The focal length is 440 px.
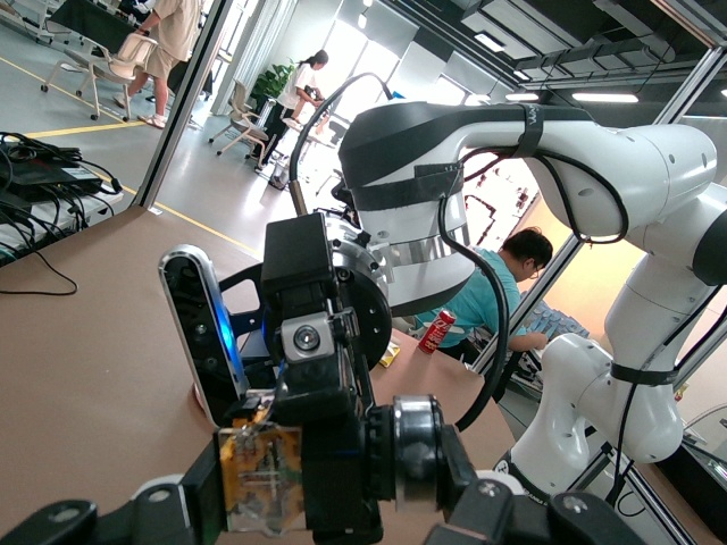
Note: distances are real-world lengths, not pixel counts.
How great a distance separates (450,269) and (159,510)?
0.344m

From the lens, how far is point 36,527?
0.098 meters

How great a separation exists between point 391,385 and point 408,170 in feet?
2.752

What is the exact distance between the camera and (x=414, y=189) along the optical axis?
0.397 m

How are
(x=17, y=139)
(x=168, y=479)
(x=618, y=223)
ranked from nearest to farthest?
1. (x=168, y=479)
2. (x=618, y=223)
3. (x=17, y=139)

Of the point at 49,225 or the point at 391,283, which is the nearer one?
the point at 391,283

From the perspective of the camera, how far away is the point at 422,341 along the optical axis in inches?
58.04

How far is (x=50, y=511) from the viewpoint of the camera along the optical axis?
4.00 inches

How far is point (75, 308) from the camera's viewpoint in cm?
77.4

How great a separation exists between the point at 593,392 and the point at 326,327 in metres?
0.740

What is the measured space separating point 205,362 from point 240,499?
9.9 centimetres

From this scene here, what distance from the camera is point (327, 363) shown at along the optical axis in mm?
144

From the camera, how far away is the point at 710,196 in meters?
0.505

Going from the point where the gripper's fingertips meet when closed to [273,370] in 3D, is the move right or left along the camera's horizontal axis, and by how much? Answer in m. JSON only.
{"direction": "left", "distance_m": 0.045}

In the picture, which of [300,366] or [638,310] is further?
[638,310]

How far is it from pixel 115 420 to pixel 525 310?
1.448 m

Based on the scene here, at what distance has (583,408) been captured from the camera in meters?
0.768

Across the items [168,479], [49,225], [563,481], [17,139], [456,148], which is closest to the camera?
[168,479]

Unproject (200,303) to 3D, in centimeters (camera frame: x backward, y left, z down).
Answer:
(-20.9, 7.9, 1.3)

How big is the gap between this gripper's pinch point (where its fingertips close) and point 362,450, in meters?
0.043

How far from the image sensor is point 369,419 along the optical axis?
0.438 feet

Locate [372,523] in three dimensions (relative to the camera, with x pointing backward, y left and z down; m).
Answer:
(-0.128, -0.001, 0.072)

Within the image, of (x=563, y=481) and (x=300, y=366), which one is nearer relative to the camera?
(x=300, y=366)

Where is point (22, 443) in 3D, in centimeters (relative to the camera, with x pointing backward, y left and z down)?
(-52.8, 41.7, 20.1)

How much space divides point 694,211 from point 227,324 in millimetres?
540

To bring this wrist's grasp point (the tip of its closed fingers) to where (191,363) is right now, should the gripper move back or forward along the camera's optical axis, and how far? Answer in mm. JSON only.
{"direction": "forward", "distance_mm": 47}

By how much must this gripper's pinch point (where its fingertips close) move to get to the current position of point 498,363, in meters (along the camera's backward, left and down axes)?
(-0.214, -0.123, 0.012)
